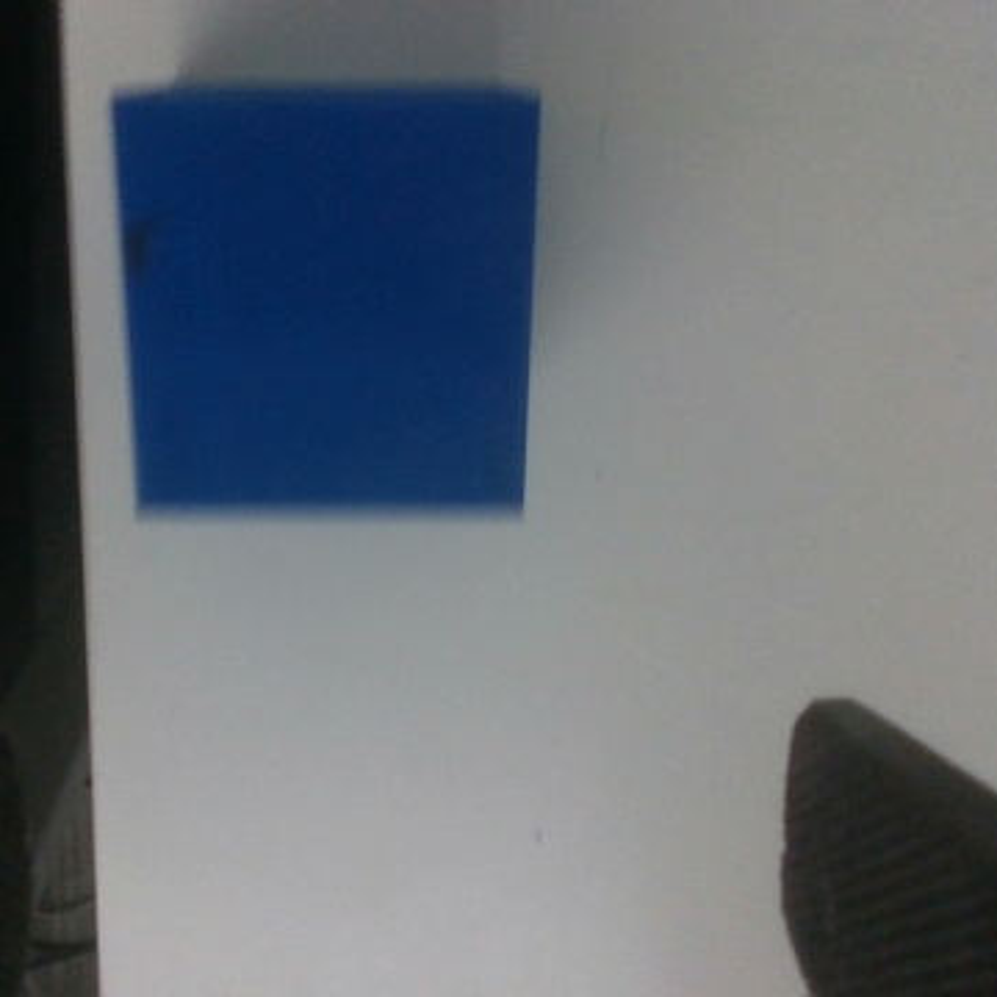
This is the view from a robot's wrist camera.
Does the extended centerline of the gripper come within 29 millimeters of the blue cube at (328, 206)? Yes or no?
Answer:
no
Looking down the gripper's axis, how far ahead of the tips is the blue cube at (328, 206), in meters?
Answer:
0.047
